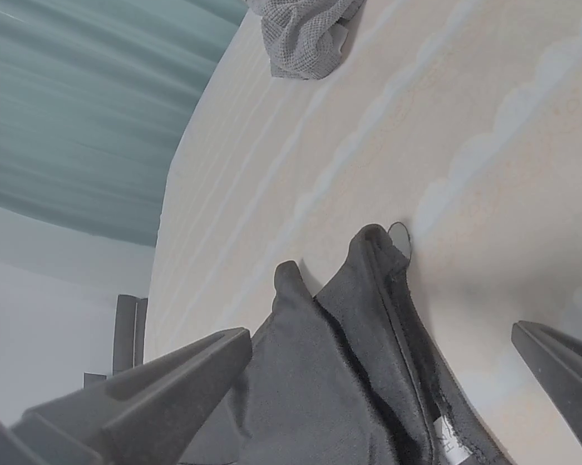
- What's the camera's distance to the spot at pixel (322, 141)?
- Its depth is about 0.213 meters.
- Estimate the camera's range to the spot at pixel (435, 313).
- 0.111 meters from the camera.
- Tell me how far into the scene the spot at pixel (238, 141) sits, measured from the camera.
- Depth: 0.431 meters.
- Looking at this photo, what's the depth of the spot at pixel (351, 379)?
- It's 0.136 meters away.
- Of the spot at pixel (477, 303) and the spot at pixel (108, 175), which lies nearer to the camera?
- The spot at pixel (477, 303) is closer.
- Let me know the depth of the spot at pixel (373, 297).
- Roughly 0.119 meters.
